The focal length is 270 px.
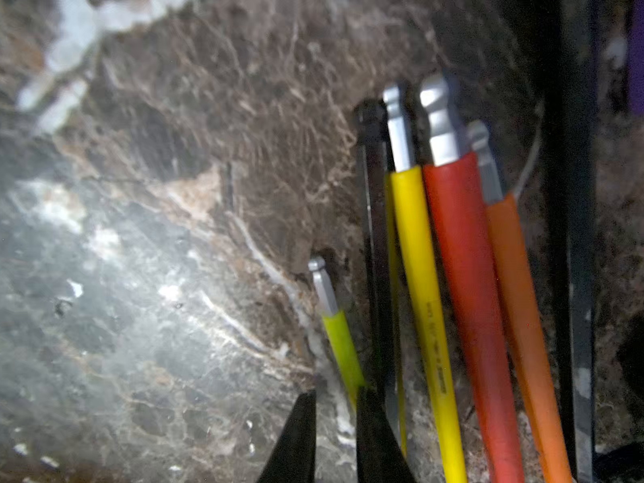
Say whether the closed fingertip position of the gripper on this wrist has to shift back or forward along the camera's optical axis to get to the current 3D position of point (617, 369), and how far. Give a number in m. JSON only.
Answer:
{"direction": "forward", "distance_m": 0.021}

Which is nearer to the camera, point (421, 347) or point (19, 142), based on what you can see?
point (19, 142)

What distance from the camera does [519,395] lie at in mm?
114

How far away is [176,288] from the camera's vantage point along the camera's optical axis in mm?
84

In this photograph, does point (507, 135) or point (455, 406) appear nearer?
point (507, 135)

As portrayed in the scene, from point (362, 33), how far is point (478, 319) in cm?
8.5

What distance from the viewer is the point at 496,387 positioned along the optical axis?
0.096m

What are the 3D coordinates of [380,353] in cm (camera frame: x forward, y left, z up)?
(8.9, -2.0, -3.5)

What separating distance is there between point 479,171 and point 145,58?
88mm

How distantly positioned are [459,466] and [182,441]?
113mm

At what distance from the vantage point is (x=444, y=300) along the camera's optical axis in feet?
0.308

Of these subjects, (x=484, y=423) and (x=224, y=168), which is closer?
(x=224, y=168)

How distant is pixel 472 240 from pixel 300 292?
0.177 feet

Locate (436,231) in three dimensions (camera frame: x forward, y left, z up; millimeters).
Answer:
(80, -35, 3)

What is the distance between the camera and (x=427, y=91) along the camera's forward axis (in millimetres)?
66

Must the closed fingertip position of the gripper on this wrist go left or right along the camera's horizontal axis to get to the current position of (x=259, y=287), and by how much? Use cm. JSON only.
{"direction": "left", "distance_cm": 2.4}

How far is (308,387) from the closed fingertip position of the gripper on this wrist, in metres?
0.011

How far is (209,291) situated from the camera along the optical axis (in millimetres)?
85

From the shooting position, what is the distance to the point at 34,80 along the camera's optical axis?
0.066 metres

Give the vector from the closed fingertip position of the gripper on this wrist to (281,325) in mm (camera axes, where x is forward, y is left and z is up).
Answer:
(-3, 18, 26)

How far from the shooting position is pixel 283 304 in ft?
0.292

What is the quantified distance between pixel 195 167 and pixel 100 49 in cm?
3.0

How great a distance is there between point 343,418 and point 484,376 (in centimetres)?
5.5

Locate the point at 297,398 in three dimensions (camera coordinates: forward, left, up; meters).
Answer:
(0.092, 0.008, -0.050)

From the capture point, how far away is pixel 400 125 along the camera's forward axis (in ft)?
0.230
